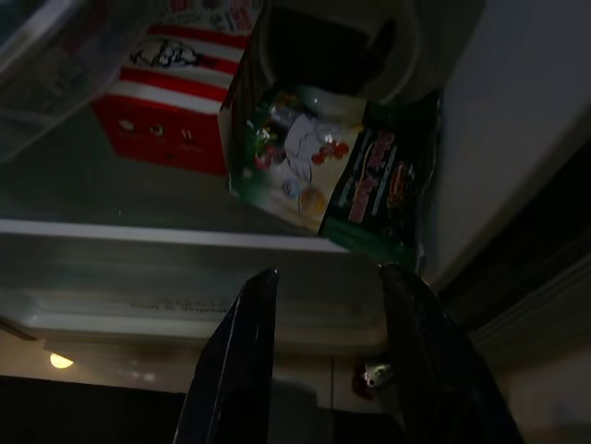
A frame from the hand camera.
Question: Am I right that point (443, 228) is closer to the camera than point (408, 306), or not?
Answer: Nope

Question: Work out how far point (238, 332) is from the camera's viewpoint. A rough figure will do. Tell me briefly.
Answer: Roughly 0.08 m from the viewpoint.

Question: how far apart point (343, 148) and point (146, 103)
A rough figure will do. Answer in a sentence.
Answer: My estimate is 0.16 m.

Question: How far from the camera would you say point (342, 168) is? A rough figure will do. Answer in a sentence.
Answer: That's 0.32 m.

Question: depth of point (415, 96)
A rough figure will do. Tell me briefly.
Answer: Estimated at 0.35 m.

Question: In this picture, how far from the camera is point (343, 148)? A rough figure will do. Tell me briefly.
Answer: 0.32 m or so.

